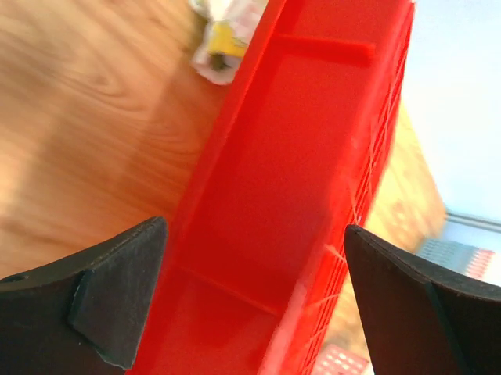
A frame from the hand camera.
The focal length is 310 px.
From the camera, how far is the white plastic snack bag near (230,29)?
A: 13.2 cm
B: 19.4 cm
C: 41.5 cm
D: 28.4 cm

D

